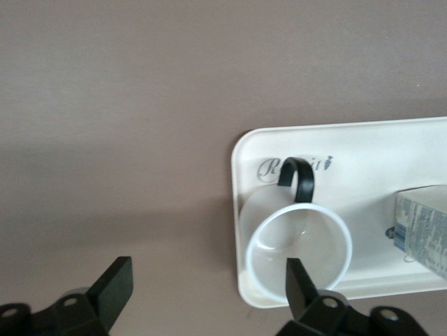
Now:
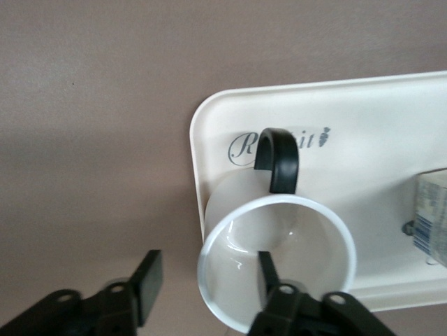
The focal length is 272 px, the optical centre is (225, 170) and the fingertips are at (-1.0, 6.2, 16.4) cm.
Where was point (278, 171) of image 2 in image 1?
[300, 188]
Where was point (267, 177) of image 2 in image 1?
[289, 191]
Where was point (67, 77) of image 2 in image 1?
[142, 115]
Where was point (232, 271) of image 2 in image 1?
[261, 264]
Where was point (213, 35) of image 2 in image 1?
[251, 89]
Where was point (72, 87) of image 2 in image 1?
[146, 122]
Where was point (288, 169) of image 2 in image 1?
[307, 186]
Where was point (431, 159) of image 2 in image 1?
[406, 181]
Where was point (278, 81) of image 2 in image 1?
[295, 122]
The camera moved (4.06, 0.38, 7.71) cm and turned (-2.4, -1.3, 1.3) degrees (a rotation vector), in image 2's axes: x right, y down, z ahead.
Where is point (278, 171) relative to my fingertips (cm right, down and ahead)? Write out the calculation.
In image 1: (300, 188)
Lens distortion: small
Corrected for the turn = (300, 188) rotated by (2.4, 1.3, -1.3) degrees = (307, 175)
Parallax in x = 307 − 278 = 29 px
Pixels from centre = 307 − 225 = 82 px
Depth = (focal length × move right − pixels from centre × move ahead) ÷ parallax = (272 × 4.06 − 82 × 7.71) ÷ 29 = (1104.32 − 632.22) ÷ 29 = 472.1 ÷ 29 = 16.3 cm
Right of the camera = (x − centre x) × depth ÷ focal length = (278 − 225) × 16.3 ÷ 272 = 3.2 cm
Down from the camera = (y − centre y) × depth ÷ focal length = (171 − 170) × 16.3 ÷ 272 = 0.1 cm
From the fingertips = (right, down, depth) − fingertips = (3.2, 0.1, 16.3) − (-1.0, 6.2, 16.4) = (4.2, -6.1, -0.1) cm
Would closing now pinch that exact spot? no
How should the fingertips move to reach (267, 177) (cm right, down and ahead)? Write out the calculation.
In image 1: (289, 191)
Lens distortion: small
Corrected for the turn = (289, 191) rotated by (2.4, 1.3, -1.3) degrees = (296, 178)
Parallax in x = 296 − 267 = 29 px
Pixels from centre = 296 − 225 = 71 px
Depth = (focal length × move right − pixels from centre × move ahead) ÷ parallax = (272 × 4.06 − 71 × 7.71) ÷ 29 = (1104.32 − 547.41) ÷ 29 = 556.91 ÷ 29 = 19.2 cm
Right of the camera = (x − centre x) × depth ÷ focal length = (267 − 225) × 19.2 ÷ 272 = 3.0 cm
Down from the camera = (y − centre y) × depth ÷ focal length = (177 − 170) × 19.2 ÷ 272 = 0.5 cm
From the fingertips = (right, down, depth) − fingertips = (3.0, 0.5, 19.2) − (-1.0, 6.2, 16.4) = (4.0, -5.7, 2.8) cm
Would closing now pinch that exact spot? no
